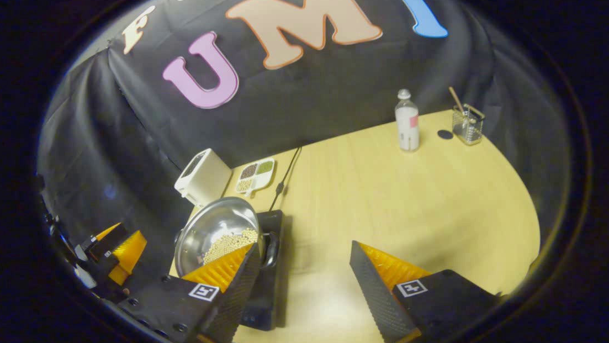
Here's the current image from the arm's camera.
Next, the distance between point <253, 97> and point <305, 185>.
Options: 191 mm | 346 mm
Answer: 346 mm
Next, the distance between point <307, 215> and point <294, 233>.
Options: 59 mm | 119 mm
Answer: 59 mm
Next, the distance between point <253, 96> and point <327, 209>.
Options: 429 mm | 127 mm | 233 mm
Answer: 429 mm
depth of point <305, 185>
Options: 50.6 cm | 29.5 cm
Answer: 50.6 cm
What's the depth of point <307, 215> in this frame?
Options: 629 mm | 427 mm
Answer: 427 mm
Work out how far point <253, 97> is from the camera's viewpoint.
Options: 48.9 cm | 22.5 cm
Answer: 48.9 cm
